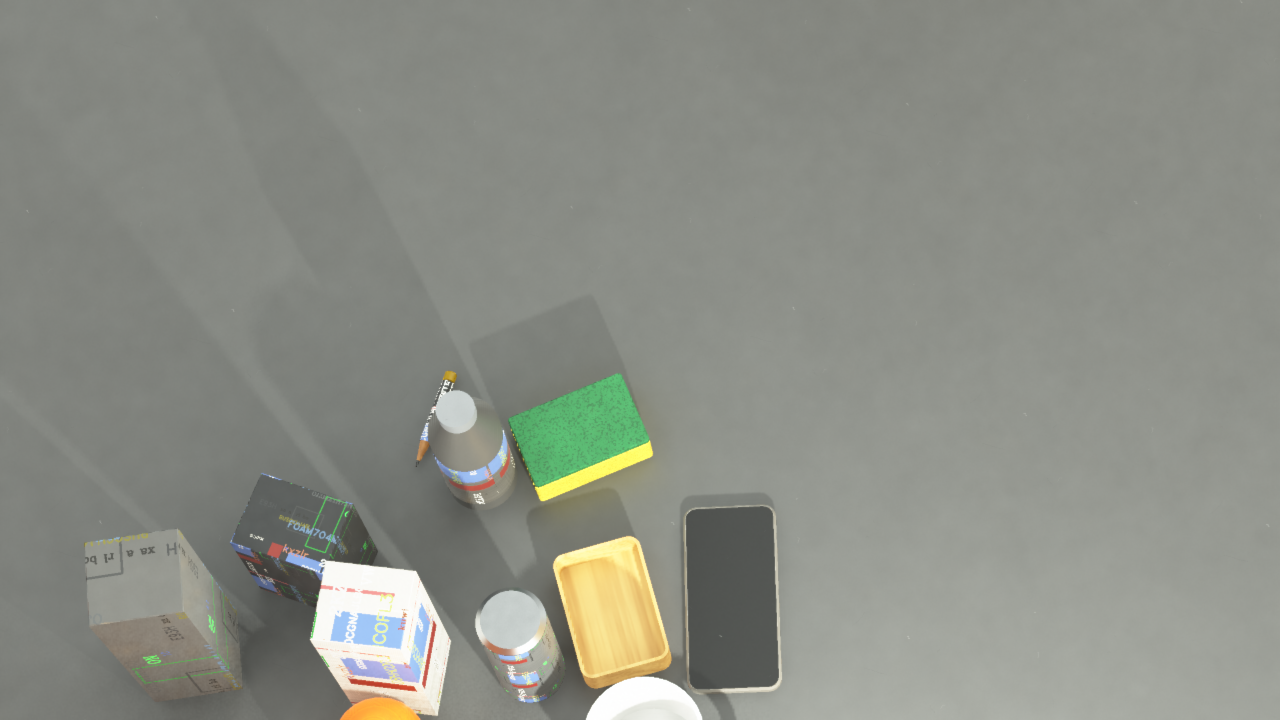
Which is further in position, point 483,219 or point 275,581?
point 483,219

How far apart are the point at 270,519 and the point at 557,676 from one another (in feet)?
0.82

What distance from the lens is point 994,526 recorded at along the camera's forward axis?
2285 millimetres

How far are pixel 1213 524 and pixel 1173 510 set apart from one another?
3.2 centimetres

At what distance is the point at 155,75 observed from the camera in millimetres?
2508

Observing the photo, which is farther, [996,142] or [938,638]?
[996,142]

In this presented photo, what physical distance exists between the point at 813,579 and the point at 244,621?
1.483 ft

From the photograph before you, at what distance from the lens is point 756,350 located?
236.0 cm

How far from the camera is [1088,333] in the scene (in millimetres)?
2340

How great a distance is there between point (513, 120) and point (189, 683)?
55.3 centimetres

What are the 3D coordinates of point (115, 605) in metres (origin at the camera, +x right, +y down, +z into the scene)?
(-0.380, 0.178, 2.109)

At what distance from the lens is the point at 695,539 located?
229.4 cm

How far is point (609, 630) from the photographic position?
2277 millimetres

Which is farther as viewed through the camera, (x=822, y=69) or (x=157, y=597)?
(x=822, y=69)

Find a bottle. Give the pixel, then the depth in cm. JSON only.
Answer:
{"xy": [472, 451], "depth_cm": 222.5}

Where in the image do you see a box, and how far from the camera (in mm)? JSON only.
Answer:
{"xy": [381, 635], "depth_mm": 2109}

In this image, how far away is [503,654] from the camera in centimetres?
214.3

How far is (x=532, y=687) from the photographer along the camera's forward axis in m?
2.22

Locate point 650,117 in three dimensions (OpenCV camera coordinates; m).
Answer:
(0.009, -0.204, 2.450)
